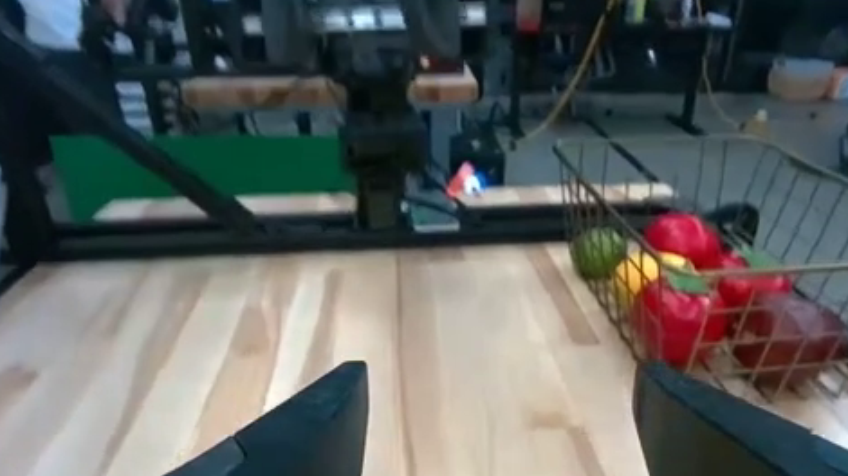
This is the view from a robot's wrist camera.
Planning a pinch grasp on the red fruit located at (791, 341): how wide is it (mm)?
The span of the red fruit located at (791, 341) from edge to edge is 65 mm.
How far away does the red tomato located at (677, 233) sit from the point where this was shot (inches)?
From the lens, the red tomato located at (677, 233) is about 21.2 in away.
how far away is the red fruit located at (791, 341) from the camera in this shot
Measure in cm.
From the viewpoint of this photo, the red fruit located at (791, 341) is 40.2 cm away.
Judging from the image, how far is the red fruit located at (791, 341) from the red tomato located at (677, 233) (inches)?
Measured point to point, the red fruit located at (791, 341) and the red tomato located at (677, 233) are 6.5 in apart.
